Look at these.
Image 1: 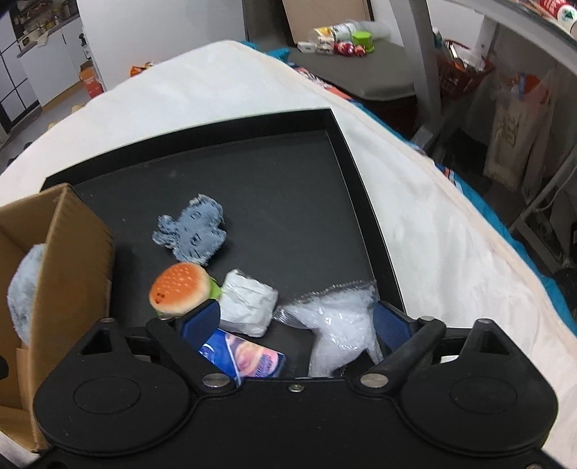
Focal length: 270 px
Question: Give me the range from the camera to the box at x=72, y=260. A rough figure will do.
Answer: Approximately 145 millimetres.

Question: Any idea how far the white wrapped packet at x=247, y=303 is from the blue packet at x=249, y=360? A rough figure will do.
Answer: Around 39 millimetres.

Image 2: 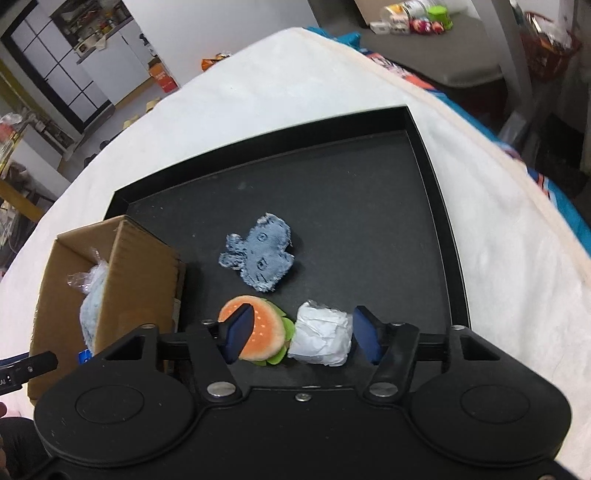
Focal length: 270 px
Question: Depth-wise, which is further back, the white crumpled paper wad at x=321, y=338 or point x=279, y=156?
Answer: It would be point x=279, y=156.

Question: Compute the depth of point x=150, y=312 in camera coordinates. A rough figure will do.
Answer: That's 192 millimetres.

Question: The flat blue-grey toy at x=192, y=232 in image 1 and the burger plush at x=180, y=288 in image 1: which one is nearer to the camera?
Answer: the burger plush

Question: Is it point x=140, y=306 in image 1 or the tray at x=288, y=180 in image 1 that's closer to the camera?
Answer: Point x=140, y=306 in image 1 is nearer the lens.

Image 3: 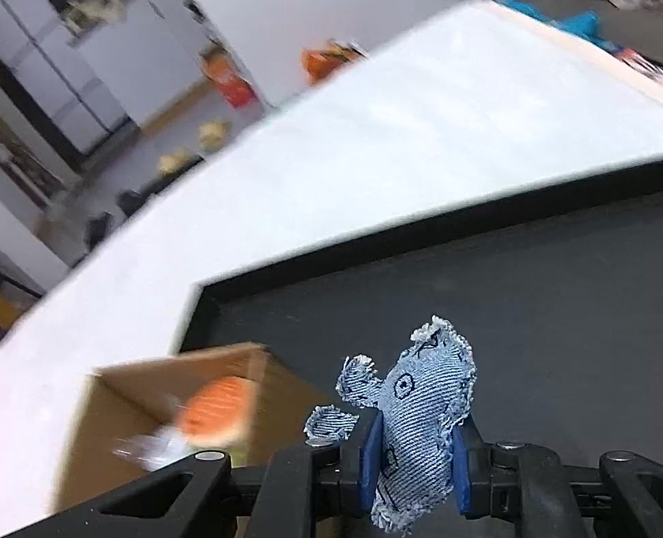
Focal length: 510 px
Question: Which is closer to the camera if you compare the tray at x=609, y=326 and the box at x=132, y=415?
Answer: It looks like the tray is nearer.

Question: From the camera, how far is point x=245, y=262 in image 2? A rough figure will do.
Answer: I'd estimate 229 millimetres.

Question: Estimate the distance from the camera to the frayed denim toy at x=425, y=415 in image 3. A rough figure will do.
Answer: 122 millimetres or so.

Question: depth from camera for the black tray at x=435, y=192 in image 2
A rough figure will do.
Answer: Estimated at 191 millimetres.

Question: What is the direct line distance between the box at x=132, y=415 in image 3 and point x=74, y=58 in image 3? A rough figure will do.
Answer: Approximately 3098 millimetres.

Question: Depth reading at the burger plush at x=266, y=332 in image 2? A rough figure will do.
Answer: I'd say 181 millimetres.

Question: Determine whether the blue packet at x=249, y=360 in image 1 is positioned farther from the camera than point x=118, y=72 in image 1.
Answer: no

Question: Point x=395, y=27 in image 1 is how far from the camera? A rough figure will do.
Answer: About 593 millimetres from the camera.

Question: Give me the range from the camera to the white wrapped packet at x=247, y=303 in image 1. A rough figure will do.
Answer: The white wrapped packet at x=247, y=303 in image 1 sits about 177 millimetres away.

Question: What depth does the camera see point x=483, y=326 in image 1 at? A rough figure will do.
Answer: 74 millimetres.

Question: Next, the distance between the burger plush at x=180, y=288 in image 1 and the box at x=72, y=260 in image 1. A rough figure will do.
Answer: Estimated: 88 millimetres.

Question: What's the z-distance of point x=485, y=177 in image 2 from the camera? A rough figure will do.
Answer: Maybe 197 millimetres.

